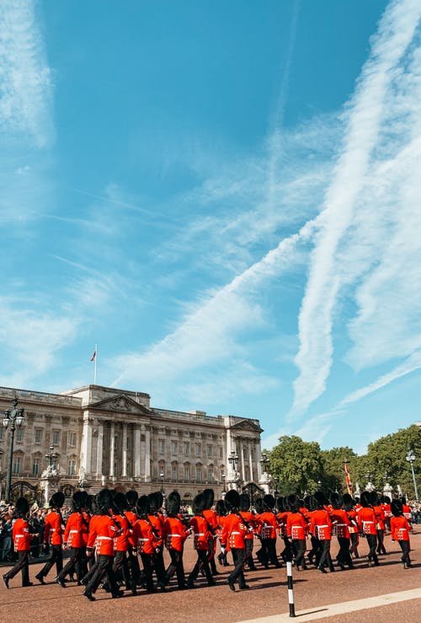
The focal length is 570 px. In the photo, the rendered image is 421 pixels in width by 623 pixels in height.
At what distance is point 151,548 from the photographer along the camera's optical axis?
14.1 metres

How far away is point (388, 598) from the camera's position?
37.4ft

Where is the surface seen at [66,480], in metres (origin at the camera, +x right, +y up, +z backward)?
(-17.69, -20.63, -70.12)

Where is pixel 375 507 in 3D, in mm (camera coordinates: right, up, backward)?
(5896, -7027, -20500)

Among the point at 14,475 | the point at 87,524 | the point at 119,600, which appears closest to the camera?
the point at 119,600

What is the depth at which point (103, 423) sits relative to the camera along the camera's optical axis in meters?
76.0

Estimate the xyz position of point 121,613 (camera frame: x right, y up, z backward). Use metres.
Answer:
(-1.72, -5.85, -11.11)

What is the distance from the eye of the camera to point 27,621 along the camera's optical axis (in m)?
10.4

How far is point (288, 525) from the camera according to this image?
17.5m

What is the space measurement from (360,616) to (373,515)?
8.55 m

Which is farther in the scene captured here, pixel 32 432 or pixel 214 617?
pixel 32 432

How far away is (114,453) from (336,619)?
69.8 m

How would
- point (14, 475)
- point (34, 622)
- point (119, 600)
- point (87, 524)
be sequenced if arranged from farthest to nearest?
1. point (14, 475)
2. point (87, 524)
3. point (119, 600)
4. point (34, 622)

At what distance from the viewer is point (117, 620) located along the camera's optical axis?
10406 mm

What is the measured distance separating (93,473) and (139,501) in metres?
59.8

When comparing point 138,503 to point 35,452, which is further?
point 35,452

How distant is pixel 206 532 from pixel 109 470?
63.4 meters

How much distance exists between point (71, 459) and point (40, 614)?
2547 inches

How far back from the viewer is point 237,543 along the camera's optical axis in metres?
14.1

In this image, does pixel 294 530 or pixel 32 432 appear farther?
pixel 32 432

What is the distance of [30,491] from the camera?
59.9 metres

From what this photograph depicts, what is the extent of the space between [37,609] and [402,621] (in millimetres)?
7152

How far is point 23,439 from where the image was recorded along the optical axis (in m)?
69.1
